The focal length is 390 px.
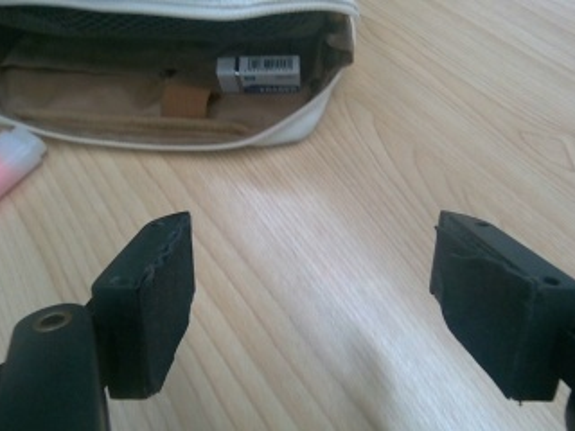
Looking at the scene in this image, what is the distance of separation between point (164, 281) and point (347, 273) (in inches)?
4.11

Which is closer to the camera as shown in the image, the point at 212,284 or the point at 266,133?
the point at 212,284

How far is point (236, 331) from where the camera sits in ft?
0.520

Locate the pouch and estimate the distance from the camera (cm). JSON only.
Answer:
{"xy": [295, 126], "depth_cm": 19.6}

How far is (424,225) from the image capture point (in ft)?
0.584

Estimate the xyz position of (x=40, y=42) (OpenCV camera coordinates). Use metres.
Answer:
(-0.155, -0.109, 0.240)

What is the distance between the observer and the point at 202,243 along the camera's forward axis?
179 mm

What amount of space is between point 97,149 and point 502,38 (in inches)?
9.67

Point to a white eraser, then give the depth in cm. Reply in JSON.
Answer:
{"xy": [259, 74], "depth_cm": 20.0}

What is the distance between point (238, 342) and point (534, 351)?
0.110 m

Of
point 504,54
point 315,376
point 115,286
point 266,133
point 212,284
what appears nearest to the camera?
point 115,286

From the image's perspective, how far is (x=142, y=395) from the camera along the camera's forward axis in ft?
0.236

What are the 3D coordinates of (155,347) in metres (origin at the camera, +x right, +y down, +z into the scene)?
(-0.025, 0.025, 0.073)

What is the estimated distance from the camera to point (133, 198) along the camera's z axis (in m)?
0.193

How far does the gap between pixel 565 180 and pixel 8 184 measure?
273 millimetres

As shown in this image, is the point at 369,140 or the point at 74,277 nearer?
the point at 74,277

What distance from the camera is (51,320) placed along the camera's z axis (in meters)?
0.066

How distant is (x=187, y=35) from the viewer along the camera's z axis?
18.9cm

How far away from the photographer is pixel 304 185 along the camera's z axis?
192 mm
